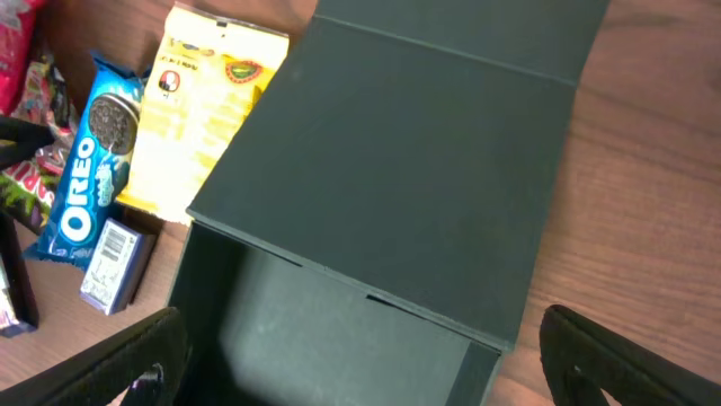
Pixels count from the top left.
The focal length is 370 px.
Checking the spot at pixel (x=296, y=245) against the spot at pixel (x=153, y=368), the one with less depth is the spot at pixel (x=153, y=368).
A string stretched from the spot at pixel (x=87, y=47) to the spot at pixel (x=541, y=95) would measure 39.5cm.
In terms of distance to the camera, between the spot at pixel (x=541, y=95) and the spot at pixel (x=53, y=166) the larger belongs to the spot at pixel (x=53, y=166).
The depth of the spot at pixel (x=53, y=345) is 35.2cm.
